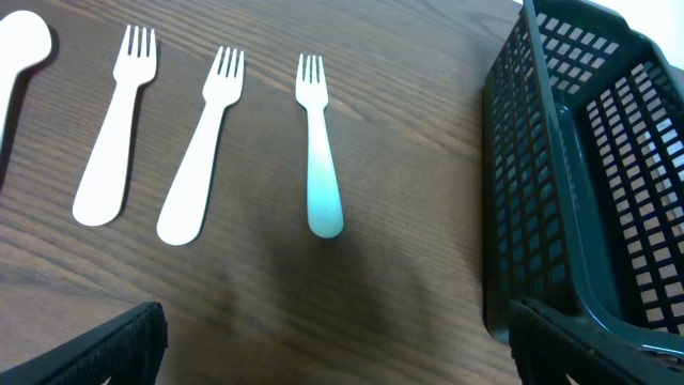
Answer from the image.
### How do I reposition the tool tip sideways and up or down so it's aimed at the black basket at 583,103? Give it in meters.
Right 0.237 m / up 0.002 m.

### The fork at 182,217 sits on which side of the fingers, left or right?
Left.

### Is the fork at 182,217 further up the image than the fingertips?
Yep.

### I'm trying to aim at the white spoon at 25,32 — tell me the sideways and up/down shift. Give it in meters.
Left 0.217 m / up 0.067 m.

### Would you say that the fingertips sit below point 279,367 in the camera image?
Nope.

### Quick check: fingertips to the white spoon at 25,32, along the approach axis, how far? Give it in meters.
Around 0.188 m.

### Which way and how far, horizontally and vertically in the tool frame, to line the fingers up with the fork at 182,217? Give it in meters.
Left 0.092 m / down 0.028 m.

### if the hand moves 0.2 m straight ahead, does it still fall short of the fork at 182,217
Nope.

